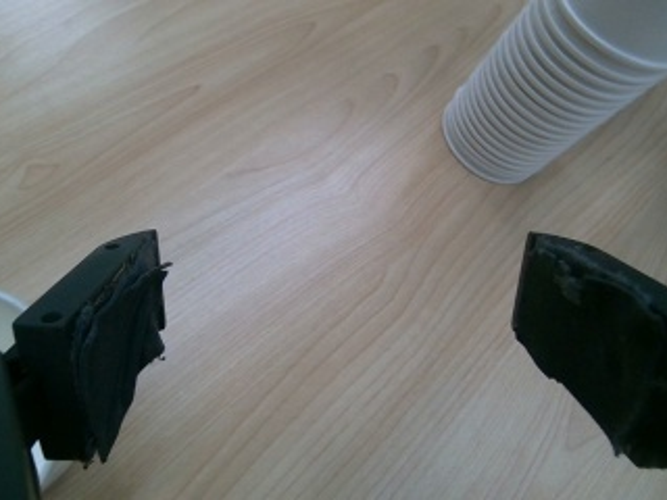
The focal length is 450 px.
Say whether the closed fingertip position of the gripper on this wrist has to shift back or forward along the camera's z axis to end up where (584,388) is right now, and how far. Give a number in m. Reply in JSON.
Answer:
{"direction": "back", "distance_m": 0.037}

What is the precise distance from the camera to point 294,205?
0.249m

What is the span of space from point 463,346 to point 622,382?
0.180 meters

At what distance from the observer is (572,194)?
31.3cm

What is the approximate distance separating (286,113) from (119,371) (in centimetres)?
22.3

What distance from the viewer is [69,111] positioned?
23.0 centimetres

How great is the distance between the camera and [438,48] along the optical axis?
0.332 metres

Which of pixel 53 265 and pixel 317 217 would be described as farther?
pixel 317 217

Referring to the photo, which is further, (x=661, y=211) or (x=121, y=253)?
(x=661, y=211)

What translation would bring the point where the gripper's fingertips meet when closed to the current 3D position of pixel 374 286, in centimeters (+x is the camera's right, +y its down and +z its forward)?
(2.1, 1.3, 13.1)

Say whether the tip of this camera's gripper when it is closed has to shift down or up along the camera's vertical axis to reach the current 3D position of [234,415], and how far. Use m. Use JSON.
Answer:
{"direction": "down", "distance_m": 0.068}

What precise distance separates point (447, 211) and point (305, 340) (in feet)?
0.393

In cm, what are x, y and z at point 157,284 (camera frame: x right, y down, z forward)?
(-3.4, 0.7, 8.5)

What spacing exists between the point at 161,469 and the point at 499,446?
160 millimetres

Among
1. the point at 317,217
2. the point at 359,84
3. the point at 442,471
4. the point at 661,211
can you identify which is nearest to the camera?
the point at 442,471

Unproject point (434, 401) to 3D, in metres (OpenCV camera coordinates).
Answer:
(0.049, 0.075, 0.229)

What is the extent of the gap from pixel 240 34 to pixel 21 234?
0.588 feet

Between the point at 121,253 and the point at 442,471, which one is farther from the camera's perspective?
the point at 442,471

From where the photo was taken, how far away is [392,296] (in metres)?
0.244

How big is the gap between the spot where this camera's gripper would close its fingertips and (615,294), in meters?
0.059

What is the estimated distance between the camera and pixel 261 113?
0.266 metres

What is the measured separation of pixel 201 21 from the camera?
27.9 cm

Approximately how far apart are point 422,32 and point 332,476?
0.979 feet

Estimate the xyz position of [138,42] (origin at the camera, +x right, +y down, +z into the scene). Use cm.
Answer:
(-11.7, -12.5, 26.0)

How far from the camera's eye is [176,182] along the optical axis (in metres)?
0.233

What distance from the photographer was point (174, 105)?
0.823 feet

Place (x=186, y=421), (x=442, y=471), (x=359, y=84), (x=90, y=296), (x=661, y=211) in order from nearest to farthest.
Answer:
(x=90, y=296), (x=186, y=421), (x=442, y=471), (x=359, y=84), (x=661, y=211)
